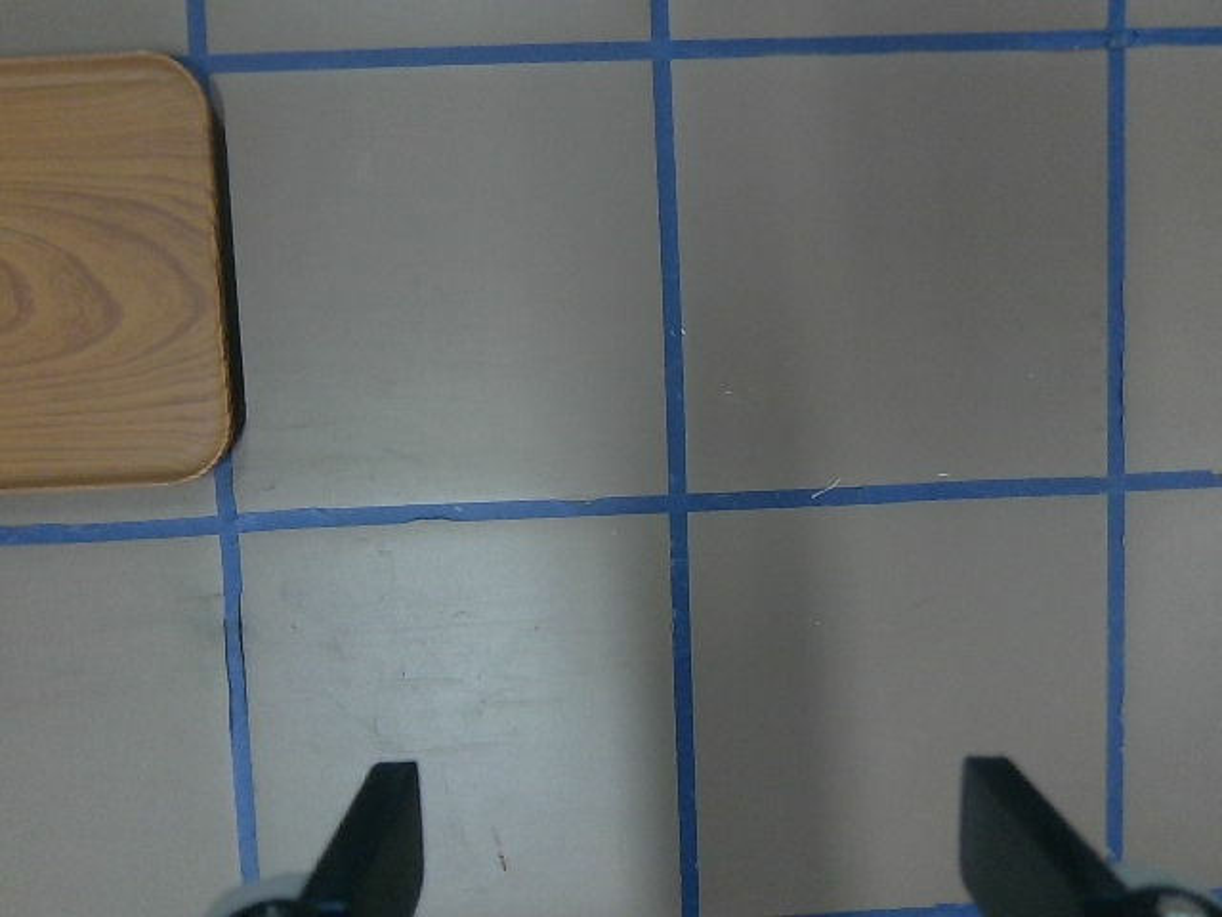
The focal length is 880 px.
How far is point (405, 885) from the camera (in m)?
0.136
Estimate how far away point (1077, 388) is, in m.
0.481
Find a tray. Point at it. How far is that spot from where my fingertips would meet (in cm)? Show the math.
Where the fingertips would meet: pixel (684, 778), depth ≈ 16.0 cm
Tray: pixel (96, 268), depth ≈ 46.2 cm
Ahead = object depth - fingertip depth = 46.2 - 16.0 = 30.2 cm
Right of the fingertips ≈ -28.6 cm
Down from the fingertips ≈ -15.7 cm
Distance = √(ahead² + right² + down²) = √(30.2² + (-28.6)² + (-15.7)²) = 44.5 cm
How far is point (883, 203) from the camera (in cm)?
47.2
